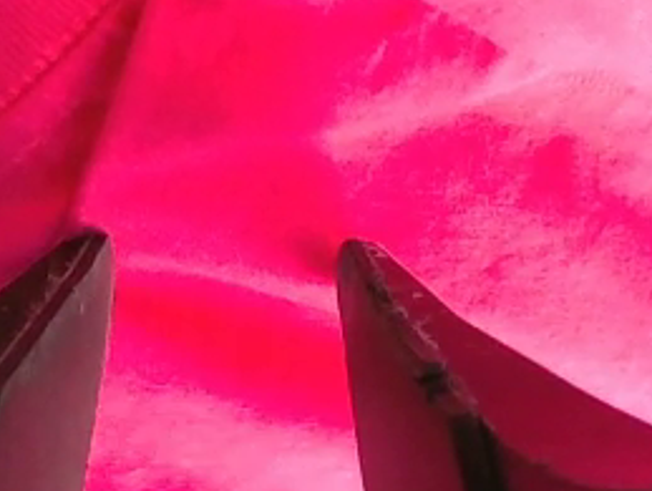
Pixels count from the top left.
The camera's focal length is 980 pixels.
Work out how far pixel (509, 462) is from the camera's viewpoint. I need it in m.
~0.07 metres.

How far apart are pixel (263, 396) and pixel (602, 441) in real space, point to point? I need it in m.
~0.11 metres.

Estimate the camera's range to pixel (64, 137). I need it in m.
~0.12 metres.

